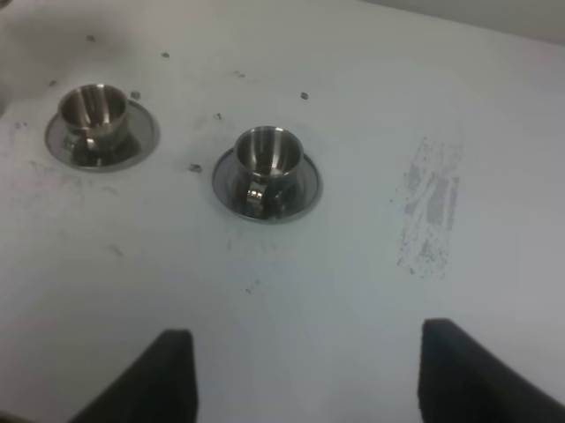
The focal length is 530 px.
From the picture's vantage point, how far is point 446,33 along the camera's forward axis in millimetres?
651

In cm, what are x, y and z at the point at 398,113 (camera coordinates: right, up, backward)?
(12.1, 10.5, -55.2)

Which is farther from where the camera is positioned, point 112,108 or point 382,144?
point 382,144

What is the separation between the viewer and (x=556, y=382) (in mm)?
96

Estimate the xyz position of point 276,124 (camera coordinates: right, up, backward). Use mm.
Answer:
(-5, 90, -527)

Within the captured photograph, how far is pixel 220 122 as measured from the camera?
0.523 metres

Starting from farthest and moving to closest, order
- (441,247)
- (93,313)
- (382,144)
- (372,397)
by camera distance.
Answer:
(382,144) > (441,247) > (93,313) > (372,397)

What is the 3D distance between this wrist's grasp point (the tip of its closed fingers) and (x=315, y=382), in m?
0.261

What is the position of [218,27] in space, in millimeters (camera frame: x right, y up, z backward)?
(-73, 218, -621)

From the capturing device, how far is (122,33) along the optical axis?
59.9 cm

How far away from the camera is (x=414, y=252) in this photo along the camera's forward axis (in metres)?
0.441

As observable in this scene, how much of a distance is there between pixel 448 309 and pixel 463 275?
0.037 metres

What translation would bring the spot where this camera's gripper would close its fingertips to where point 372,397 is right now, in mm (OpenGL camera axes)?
(57, -93, -243)

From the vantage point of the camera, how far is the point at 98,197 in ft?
1.484

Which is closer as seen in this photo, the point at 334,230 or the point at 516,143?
the point at 334,230

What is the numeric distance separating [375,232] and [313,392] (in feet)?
0.493

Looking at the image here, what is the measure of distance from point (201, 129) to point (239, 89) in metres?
0.073

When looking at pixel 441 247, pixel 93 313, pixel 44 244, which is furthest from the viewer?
pixel 441 247

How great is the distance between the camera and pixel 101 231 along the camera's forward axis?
1.413ft

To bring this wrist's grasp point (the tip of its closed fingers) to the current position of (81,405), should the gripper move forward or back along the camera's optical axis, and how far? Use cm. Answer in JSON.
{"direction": "back", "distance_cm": 1.7}

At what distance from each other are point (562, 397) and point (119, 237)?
379mm

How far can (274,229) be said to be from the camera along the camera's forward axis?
0.445m

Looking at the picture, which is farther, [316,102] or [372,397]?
[316,102]

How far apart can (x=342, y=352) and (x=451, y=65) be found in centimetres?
38.3

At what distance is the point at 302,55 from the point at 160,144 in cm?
20.8

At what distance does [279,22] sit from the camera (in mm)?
639

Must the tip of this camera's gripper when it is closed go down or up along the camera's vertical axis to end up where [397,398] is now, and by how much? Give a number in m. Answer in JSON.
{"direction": "down", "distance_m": 0.094}
